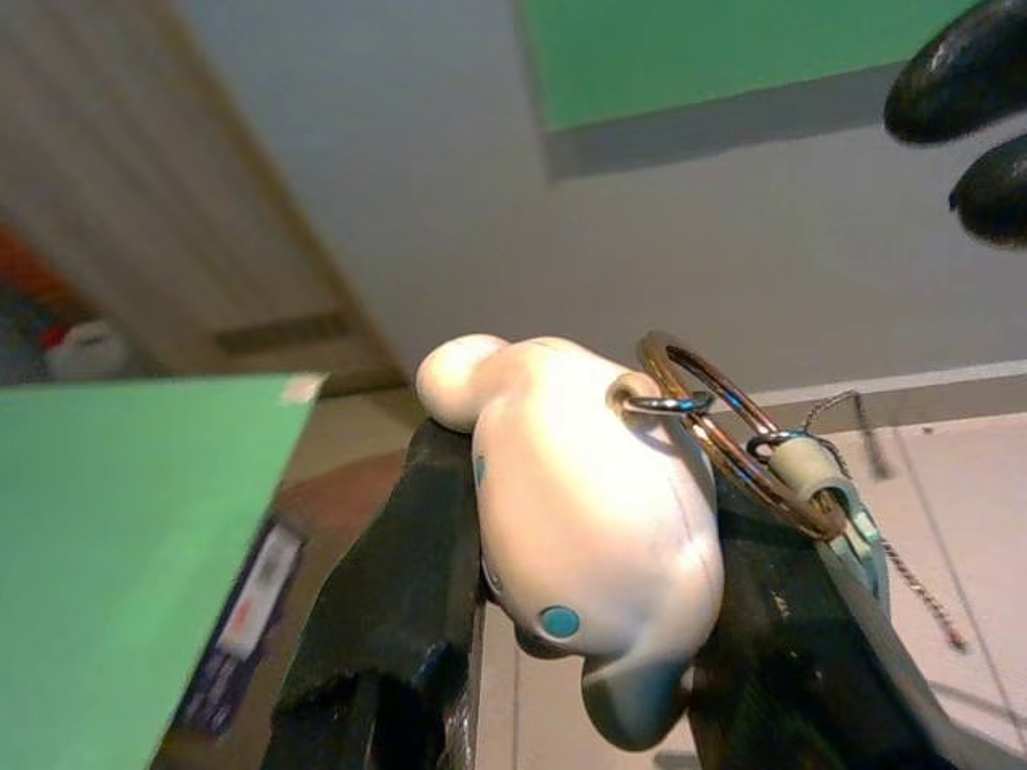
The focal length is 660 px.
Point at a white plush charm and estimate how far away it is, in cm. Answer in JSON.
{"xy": [600, 552], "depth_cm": 6.0}
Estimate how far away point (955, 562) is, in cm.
84.2
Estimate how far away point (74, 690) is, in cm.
40.4
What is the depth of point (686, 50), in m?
0.549
